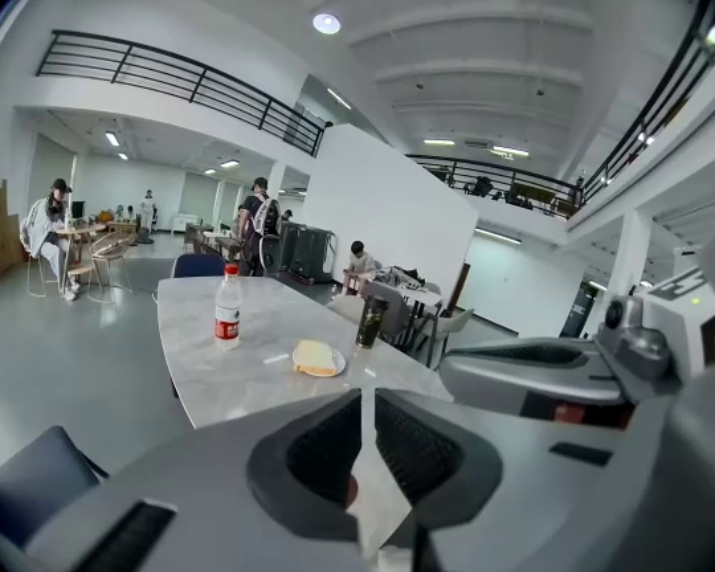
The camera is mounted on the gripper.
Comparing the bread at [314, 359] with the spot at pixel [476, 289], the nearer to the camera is the bread at [314, 359].
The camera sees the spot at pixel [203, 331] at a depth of 1.7 feet.
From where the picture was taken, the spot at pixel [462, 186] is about 15.1 feet away.
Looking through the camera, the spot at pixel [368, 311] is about 2.2 feet away.
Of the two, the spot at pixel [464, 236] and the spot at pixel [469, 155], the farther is the spot at pixel [469, 155].
